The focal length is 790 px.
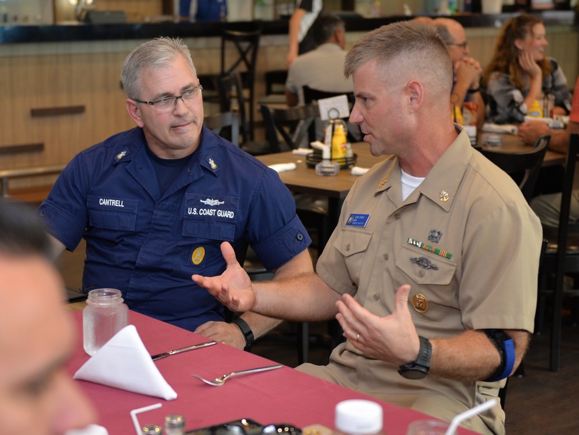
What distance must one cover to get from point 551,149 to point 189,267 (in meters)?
2.40

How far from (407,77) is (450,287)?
1.73ft

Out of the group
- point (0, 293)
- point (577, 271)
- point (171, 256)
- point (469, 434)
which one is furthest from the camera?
point (577, 271)

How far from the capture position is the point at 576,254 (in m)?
3.56

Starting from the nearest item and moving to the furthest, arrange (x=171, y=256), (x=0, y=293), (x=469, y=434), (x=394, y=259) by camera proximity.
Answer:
(x=0, y=293)
(x=469, y=434)
(x=394, y=259)
(x=171, y=256)

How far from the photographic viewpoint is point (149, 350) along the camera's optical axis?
1.64 metres

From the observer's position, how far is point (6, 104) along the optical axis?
6.16m

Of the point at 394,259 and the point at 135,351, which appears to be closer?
the point at 135,351

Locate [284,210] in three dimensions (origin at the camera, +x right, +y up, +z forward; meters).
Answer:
(-0.01, 0.02, 2.38)

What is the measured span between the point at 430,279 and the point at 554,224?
2381 millimetres

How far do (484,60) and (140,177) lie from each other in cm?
790

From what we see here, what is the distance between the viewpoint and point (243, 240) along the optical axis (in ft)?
7.99

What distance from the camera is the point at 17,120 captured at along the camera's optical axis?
6.25m

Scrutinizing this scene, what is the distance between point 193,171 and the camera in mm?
2349

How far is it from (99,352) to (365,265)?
74cm

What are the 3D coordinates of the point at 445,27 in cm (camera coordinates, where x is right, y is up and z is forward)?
(95, 116, 483)

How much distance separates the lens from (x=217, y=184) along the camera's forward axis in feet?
7.72

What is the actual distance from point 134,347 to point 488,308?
0.75 metres

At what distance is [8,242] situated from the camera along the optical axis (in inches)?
19.8

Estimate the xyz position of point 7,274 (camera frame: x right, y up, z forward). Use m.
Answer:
(-0.18, -0.04, 0.49)

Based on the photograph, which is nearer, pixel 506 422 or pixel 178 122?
pixel 178 122

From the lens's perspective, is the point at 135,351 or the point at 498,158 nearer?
the point at 135,351

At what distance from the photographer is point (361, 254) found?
6.42 feet
